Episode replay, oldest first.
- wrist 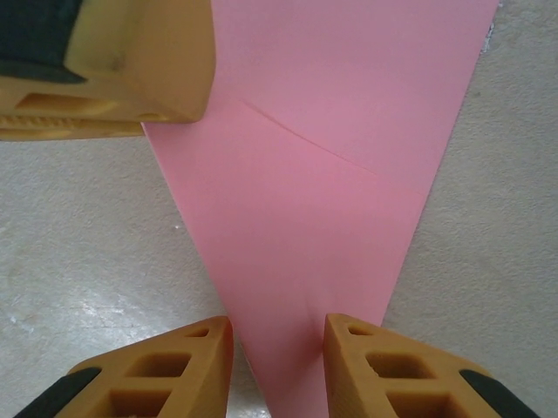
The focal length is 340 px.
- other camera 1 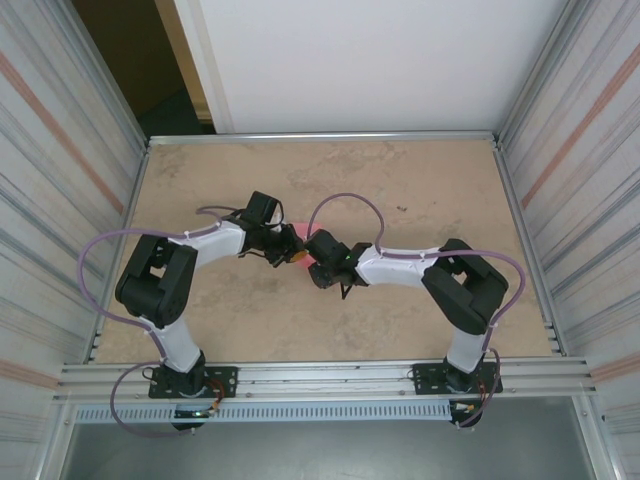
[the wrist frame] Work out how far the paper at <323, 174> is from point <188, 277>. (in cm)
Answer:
5.4 cm
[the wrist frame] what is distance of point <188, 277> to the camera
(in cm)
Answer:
11.0 cm
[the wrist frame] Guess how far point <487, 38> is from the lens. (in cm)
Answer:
10.9 cm
